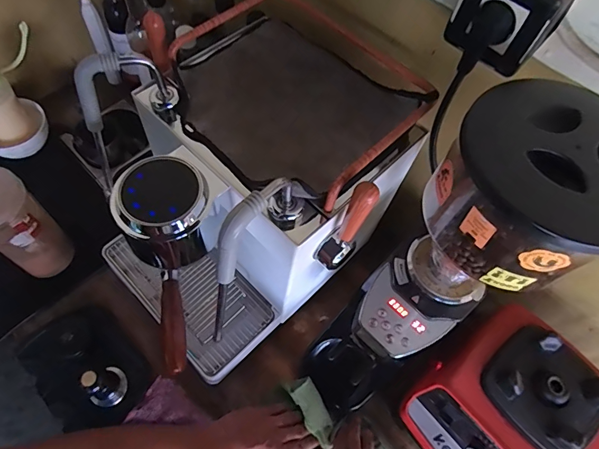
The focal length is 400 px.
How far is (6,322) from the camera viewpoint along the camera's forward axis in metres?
1.22

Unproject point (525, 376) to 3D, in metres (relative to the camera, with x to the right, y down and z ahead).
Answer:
(0.276, 0.187, 0.516)

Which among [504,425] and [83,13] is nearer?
[504,425]

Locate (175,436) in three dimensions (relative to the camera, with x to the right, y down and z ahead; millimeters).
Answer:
(-143, 244, 458)

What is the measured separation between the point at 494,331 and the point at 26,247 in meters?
0.68

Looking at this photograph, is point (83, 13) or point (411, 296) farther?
point (83, 13)

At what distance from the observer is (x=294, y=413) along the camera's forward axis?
61.1cm

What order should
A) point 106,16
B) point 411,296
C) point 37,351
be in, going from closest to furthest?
1. point 411,296
2. point 37,351
3. point 106,16

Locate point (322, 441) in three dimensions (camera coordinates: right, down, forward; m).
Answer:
(0.032, 0.316, 0.592)

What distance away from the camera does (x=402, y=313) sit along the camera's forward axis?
18.60 inches

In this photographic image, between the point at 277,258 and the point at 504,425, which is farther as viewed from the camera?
the point at 277,258

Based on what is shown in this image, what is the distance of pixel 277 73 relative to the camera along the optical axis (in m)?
0.51

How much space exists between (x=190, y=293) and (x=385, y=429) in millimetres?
361

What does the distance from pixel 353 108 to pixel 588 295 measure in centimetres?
40.0

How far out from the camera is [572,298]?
1.910 feet

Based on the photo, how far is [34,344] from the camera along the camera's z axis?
601mm

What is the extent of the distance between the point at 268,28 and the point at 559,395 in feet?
1.91

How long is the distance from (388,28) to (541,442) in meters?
0.53

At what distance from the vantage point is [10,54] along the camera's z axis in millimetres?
709

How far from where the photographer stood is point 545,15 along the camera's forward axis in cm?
34.0

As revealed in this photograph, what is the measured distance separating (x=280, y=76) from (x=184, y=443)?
1.485 feet

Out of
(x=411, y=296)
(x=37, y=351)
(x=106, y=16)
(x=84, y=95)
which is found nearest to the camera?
(x=84, y=95)

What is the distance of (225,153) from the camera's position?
452mm
